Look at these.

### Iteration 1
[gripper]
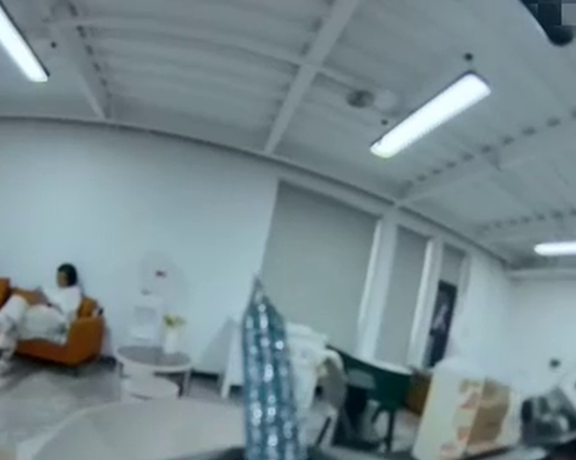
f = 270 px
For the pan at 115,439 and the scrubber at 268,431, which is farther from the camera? The pan.
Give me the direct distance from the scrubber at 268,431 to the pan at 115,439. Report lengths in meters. 0.32 m.

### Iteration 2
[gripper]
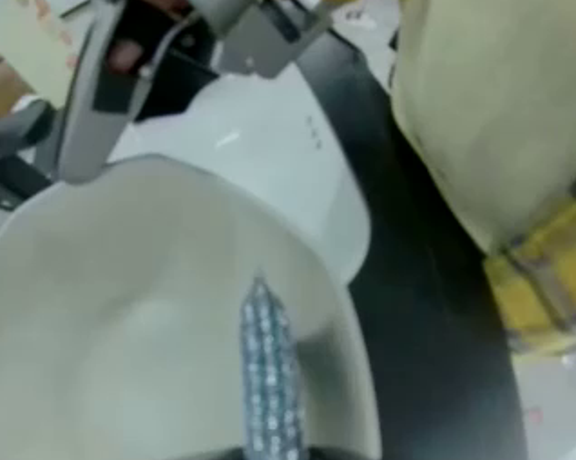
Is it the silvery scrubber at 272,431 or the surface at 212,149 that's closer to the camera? The silvery scrubber at 272,431.

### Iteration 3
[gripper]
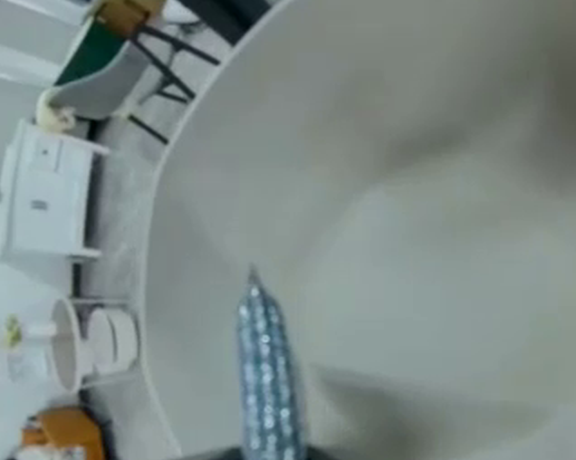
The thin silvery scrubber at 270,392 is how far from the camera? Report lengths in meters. 0.09 m.
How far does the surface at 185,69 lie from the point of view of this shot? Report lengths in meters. 1.79 m.
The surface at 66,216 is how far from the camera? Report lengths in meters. 1.76 m.
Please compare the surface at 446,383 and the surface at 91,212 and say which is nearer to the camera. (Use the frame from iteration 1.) The surface at 446,383.
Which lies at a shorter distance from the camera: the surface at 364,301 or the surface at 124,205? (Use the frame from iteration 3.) The surface at 364,301.

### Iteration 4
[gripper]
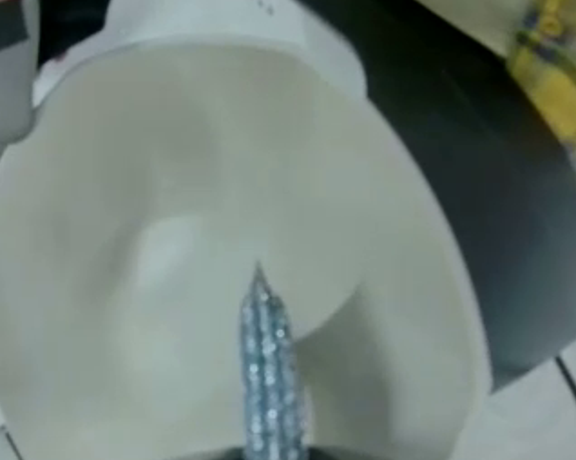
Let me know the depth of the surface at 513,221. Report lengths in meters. 0.15 m.

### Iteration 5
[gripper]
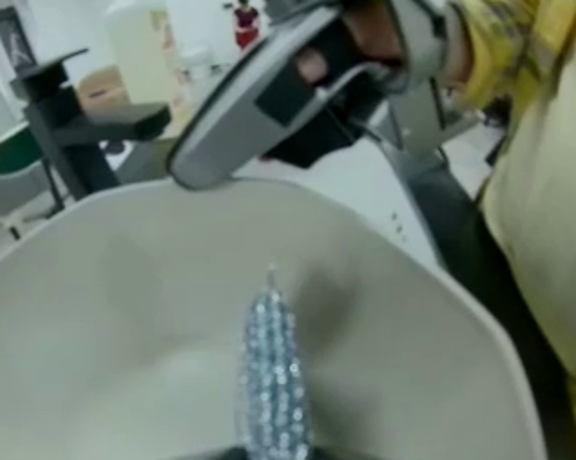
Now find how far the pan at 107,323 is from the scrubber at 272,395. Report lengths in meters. 0.14 m.
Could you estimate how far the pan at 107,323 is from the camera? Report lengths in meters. 0.16 m.
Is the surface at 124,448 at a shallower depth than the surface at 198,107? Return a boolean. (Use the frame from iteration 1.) True
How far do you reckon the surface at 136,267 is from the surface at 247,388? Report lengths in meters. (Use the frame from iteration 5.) 0.12 m.
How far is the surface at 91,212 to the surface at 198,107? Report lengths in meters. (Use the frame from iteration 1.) 1.58 m.
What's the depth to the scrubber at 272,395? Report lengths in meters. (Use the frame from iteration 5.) 0.08 m.
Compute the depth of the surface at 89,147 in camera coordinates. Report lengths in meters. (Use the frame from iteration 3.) 1.99 m.
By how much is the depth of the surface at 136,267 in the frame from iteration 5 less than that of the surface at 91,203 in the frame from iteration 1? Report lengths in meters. 2.45 m.
